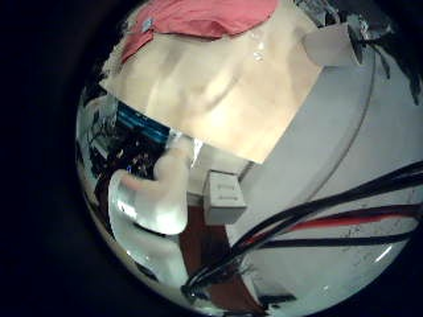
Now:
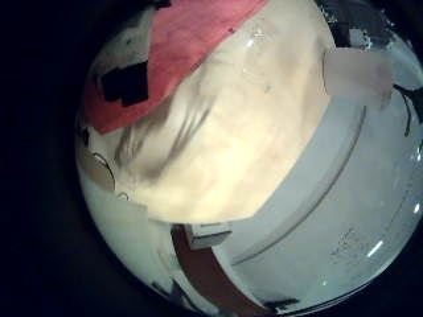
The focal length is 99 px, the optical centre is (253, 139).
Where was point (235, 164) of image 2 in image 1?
[245, 98]
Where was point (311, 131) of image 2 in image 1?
[304, 92]
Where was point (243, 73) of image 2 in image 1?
[247, 53]
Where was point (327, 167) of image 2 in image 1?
[336, 142]
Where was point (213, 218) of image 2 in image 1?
[227, 147]
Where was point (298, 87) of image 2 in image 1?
[281, 59]
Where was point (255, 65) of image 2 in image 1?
[253, 50]
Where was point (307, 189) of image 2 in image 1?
[317, 164]
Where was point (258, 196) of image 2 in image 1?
[263, 138]
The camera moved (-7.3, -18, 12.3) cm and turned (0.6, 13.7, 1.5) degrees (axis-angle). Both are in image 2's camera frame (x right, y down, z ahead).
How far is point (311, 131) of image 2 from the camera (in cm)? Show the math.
Match in image 1: (304, 92)
Lens distortion: too large to triangulate
Depth by eye ~ 30.2 cm
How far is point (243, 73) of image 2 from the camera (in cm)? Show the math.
Match in image 1: (247, 53)
Lens distortion: too large to triangulate
Depth by eye ~ 12.0 cm
